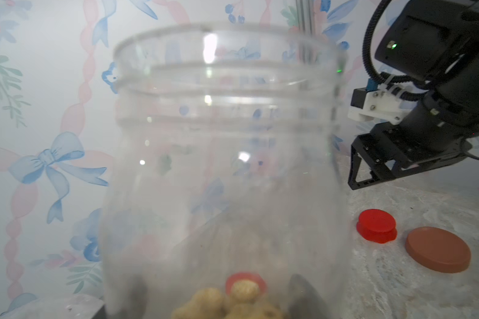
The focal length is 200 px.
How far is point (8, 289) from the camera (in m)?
0.477
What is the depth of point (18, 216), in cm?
45.3
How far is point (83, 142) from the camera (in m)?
0.472
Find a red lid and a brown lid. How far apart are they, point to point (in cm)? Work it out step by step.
Red lid: pixel (376, 222), depth ≈ 44.2 cm
Brown lid: pixel (435, 246), depth ≈ 37.6 cm
Offset in the image plane ≈ 6.3 cm
Depth offset = 44.2 - 37.6 = 6.6 cm
Straight-line distance = sqrt(offset in the image plane^2 + depth offset^2) = sqrt(6.3^2 + 6.6^2) = 9.1 cm
